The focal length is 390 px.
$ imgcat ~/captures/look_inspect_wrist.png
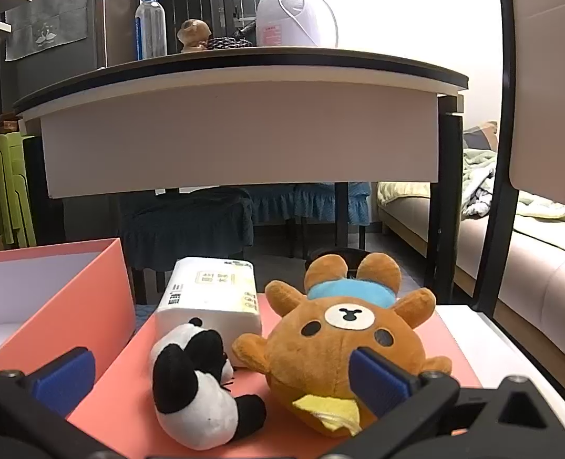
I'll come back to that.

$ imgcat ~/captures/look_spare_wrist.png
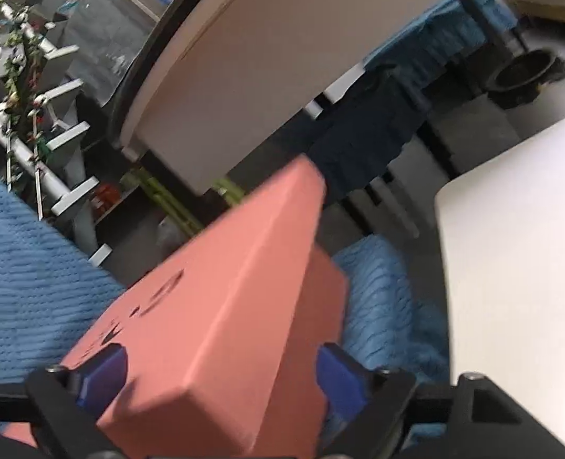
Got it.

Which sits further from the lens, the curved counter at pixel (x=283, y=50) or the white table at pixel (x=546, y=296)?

the curved counter

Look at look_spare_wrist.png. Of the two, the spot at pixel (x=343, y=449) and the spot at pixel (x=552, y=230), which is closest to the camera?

the spot at pixel (x=343, y=449)

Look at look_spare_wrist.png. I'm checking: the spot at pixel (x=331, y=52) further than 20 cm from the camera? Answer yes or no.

yes

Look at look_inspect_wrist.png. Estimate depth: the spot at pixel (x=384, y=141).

roughly 59.2 cm

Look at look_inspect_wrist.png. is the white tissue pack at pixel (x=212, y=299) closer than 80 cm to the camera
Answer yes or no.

yes

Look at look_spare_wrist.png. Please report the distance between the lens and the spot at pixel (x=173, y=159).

roughly 59.5 cm

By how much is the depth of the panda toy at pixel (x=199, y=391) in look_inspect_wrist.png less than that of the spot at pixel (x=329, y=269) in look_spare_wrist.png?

15.9 cm

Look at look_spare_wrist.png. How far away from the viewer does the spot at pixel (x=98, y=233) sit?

roughly 222.1 cm

